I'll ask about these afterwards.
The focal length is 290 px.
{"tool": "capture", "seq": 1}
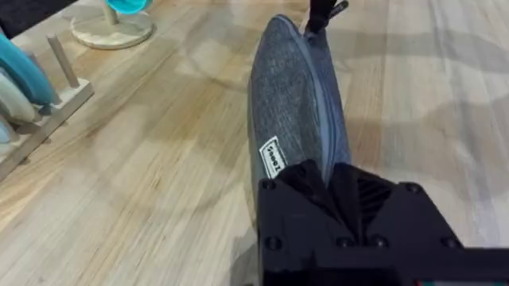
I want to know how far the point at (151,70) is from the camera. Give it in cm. 34.7 centimeters.
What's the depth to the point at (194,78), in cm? 34.6 centimeters.
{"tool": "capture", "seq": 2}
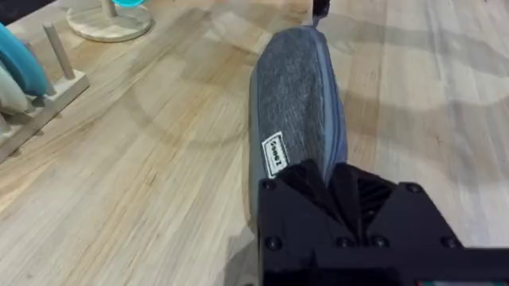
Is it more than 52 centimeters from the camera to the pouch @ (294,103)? No.
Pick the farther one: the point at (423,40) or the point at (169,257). The point at (423,40).
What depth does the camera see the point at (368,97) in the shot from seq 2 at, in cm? 37.6 centimeters.
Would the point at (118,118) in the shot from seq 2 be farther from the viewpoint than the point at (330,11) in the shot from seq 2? No.
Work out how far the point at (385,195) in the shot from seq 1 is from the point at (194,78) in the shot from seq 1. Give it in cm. 27.3 centimeters.
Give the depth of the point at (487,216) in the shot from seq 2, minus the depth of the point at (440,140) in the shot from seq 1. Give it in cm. -4.6 centimeters.
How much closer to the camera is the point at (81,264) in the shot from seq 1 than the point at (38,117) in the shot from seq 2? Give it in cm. 5.1 centimeters.
